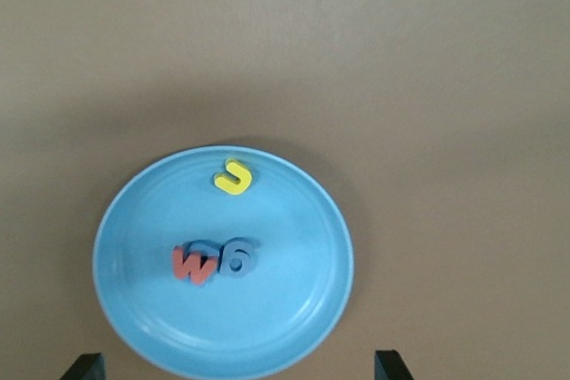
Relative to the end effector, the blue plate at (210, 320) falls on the left.
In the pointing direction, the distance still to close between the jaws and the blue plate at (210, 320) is 21 centimetres.
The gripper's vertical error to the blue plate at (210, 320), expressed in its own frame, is 7 centimetres down.
